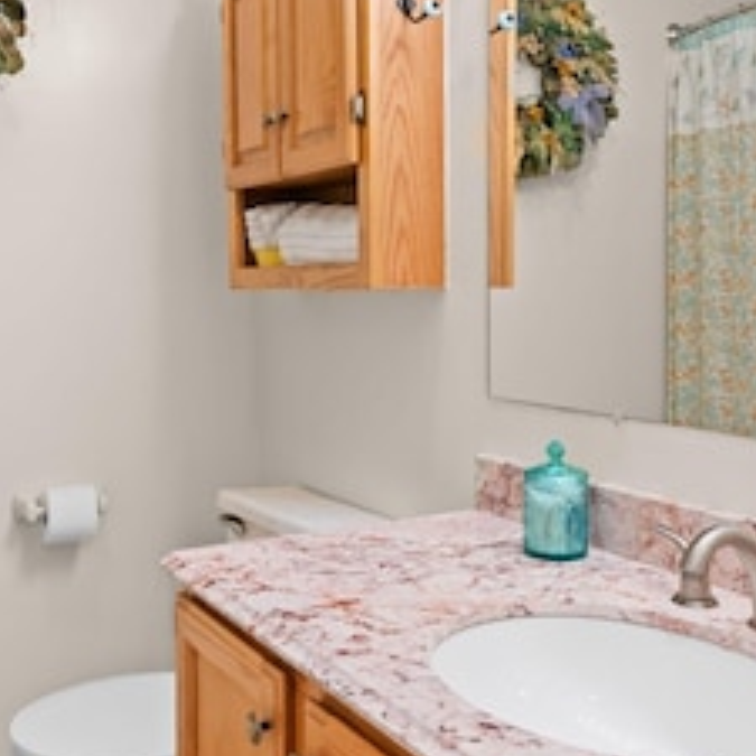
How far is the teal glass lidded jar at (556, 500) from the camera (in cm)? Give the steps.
Opposite edges: (556, 440), (556, 561)
True size ≈ 17.1 cm
Size in the image = 561 - 440 = 121 px
Focal length ≈ 990 px
Distance from the camera = focal length × true size / size in the image = 990 × 17.1 / 121 = 139.9 cm
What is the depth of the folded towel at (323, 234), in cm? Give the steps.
Opposite edges: (277, 234), (358, 234)
True size ≈ 15.6 cm
Size in the image = 358 - 277 = 81 px
Distance from the camera = focal length × true size / size in the image = 990 × 15.6 / 81 = 190.7 cm
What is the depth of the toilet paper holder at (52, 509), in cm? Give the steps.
Opposite edges: (13, 500), (105, 511)
True size ≈ 21.4 cm
Size in the image = √((105 - 13)² + (511 - 500)²) = 93 px
Distance from the camera = focal length × true size / size in the image = 990 × 21.4 / 93 = 227.8 cm
